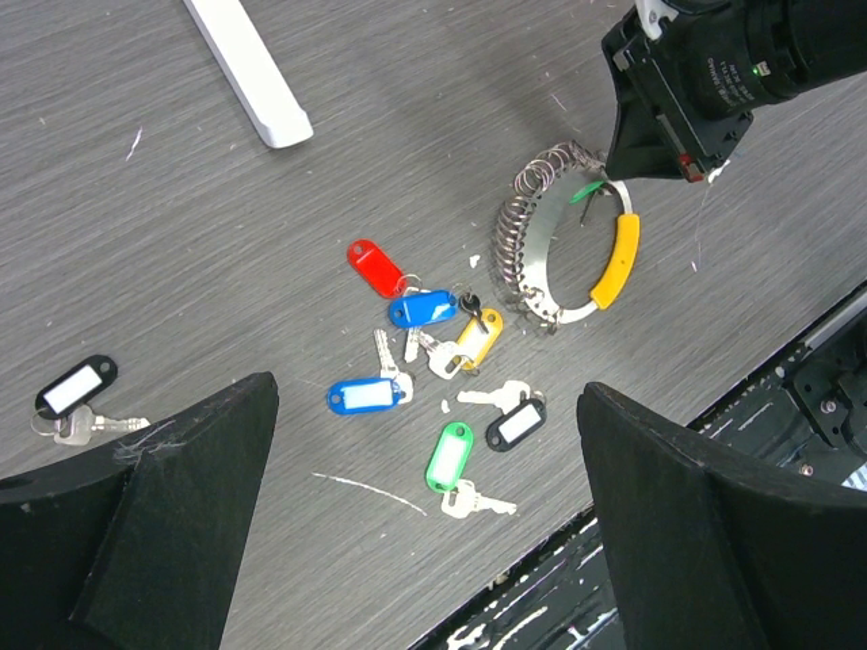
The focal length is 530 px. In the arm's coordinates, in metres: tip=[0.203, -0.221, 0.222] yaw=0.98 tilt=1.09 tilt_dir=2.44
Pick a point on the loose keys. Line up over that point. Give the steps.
Loose keys: pixel (420, 309)
Going straight down, the gripper lands at: (364, 412)
Gap right in the image ≈ 0.035 m
Gap up in the image ≈ 0.069 m
Image right, in the arm's axes = (cos(yaw), sin(yaw)) = (cos(0.98), sin(0.98)) = (0.557, 0.830)
Image up, in the arm's axes = (-sin(yaw), cos(yaw)) = (-0.830, 0.557)
Move = gap right · image right + gap up · image up = 0.035 · (0.557, 0.830) + 0.069 · (-0.830, 0.557) = (-0.038, 0.067) m
Target = tip + move = (0.203, -0.221) + (-0.038, 0.067) = (0.165, -0.154) m
Length of the move = √((-0.038)² + 0.067²) = 0.077 m
Already lined up (within 0.02 m)? 0.077 ≥ 0.02, so no
